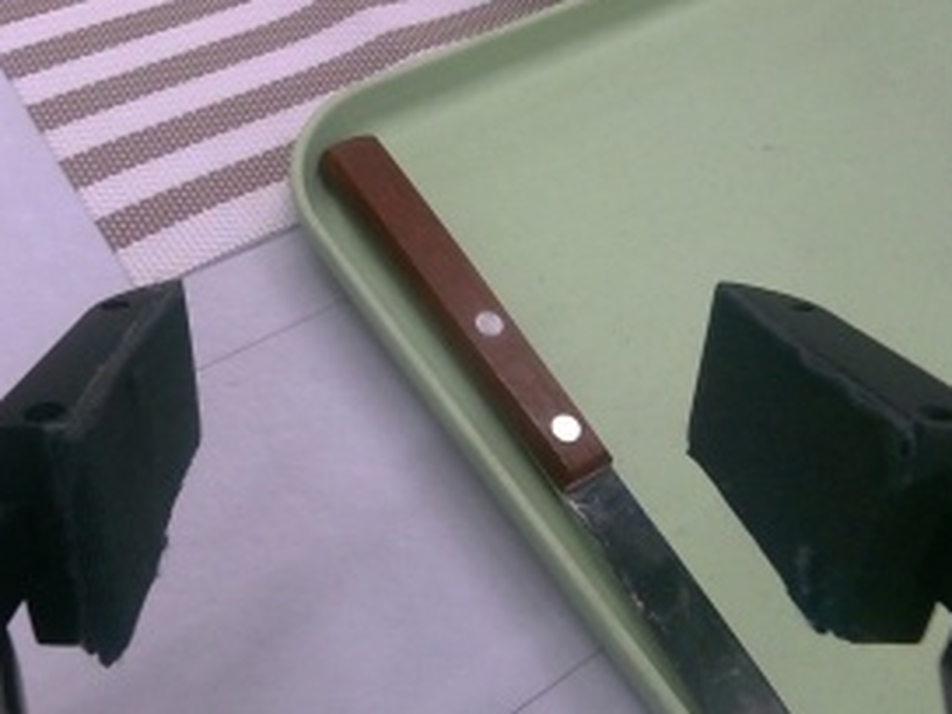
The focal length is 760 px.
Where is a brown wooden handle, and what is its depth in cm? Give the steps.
Pixel: (365, 176)
Endpoints: (442, 325), (487, 292)
Size in the image = √((487 - 442)² + (325 - 292)²) = 56 px
True size ≈ 1.3 cm
Depth = focal length · true size / size in the image = 760 · 1.3 / 56 = 17.6 cm
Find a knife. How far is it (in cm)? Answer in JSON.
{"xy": [729, 698], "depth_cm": 13.8}
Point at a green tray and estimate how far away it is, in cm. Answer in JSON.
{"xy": [855, 148], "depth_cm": 19.8}
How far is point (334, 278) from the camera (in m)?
0.18
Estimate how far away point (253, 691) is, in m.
0.14
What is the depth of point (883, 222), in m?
0.19
